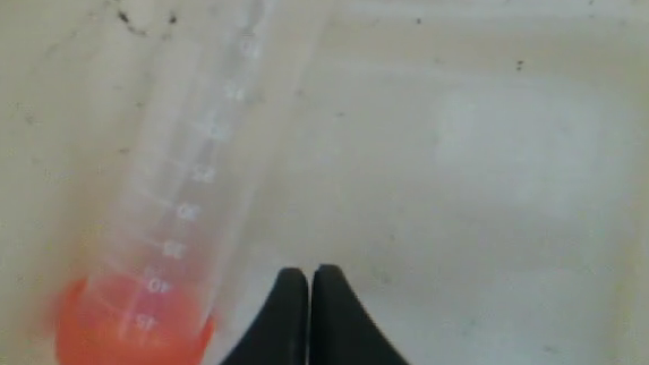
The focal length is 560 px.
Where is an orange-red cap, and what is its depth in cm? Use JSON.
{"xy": [122, 354], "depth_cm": 11.7}
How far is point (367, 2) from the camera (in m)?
0.126
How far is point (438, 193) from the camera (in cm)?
13.1
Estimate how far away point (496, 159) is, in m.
0.128
